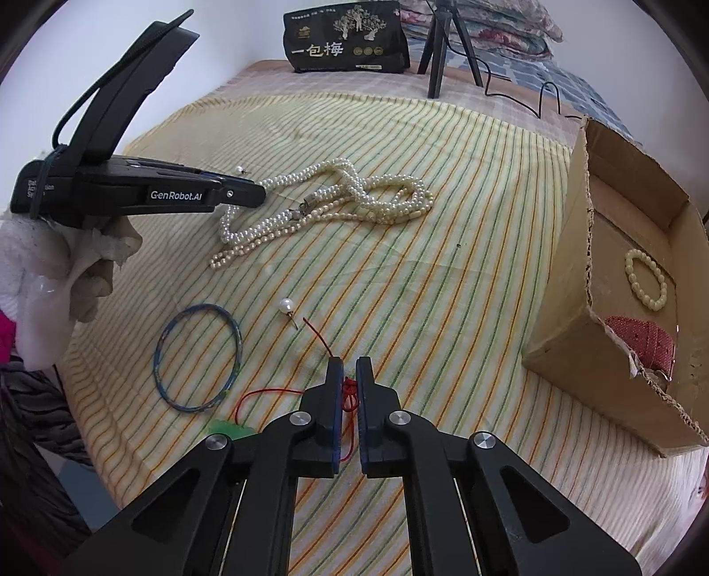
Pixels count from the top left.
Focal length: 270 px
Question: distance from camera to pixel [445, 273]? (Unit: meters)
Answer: 0.149 m.

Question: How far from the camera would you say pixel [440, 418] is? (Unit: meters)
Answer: 0.113 m.

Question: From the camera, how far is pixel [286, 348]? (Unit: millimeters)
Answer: 139 mm.

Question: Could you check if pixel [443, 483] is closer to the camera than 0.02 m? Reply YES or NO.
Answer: NO.

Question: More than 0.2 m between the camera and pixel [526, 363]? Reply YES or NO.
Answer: NO.

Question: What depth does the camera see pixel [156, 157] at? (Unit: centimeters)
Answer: 28.9 cm.

